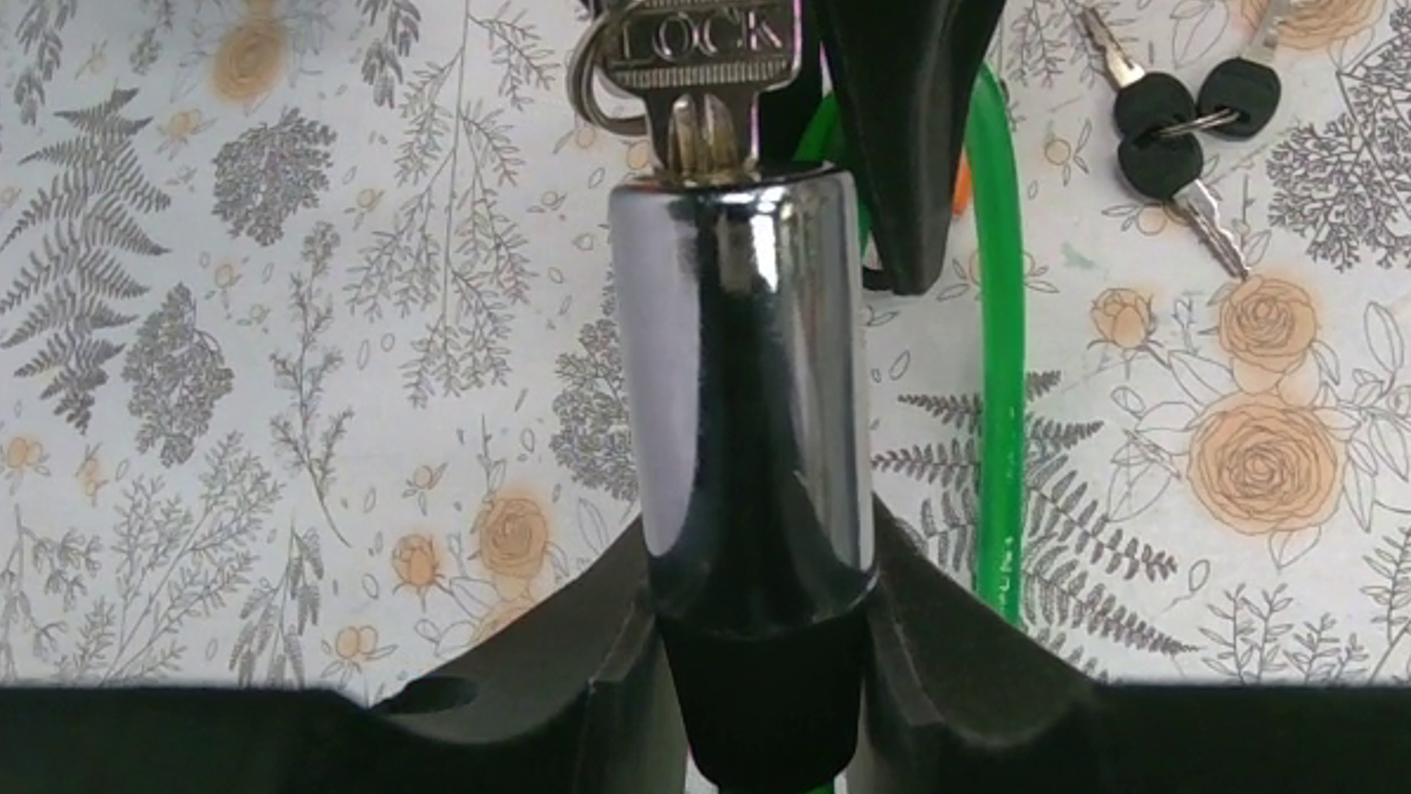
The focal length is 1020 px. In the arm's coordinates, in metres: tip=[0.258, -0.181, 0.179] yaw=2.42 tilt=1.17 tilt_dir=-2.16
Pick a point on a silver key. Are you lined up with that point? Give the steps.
Silver key: pixel (703, 38)
Spot straight below the gripper: (959, 580)
Gap right in the picture: about 0.019 m, ignoring height (the point only appears left of the landing spot because of the viewpoint)
Gap up in the picture: about 0.029 m
Picture right, in the arm's axes = (cos(yaw), sin(yaw)) = (cos(2.42), sin(2.42)) = (-0.751, 0.661)
Picture up, in the arm's axes = (-sin(yaw), cos(yaw)) = (-0.661, -0.751)
Move = gap right * picture right + gap up * picture up = 0.019 * (-0.751, 0.661) + 0.029 * (-0.661, -0.751) = (-0.033, -0.009) m
New position = tip + move = (0.258, -0.181) + (-0.033, -0.009) = (0.225, -0.190) m
Distance to move = sqrt((-0.033)^2 + (-0.009)^2) = 0.034 m
Lined up (within 0.02 m)? 0.034 >= 0.02, so no
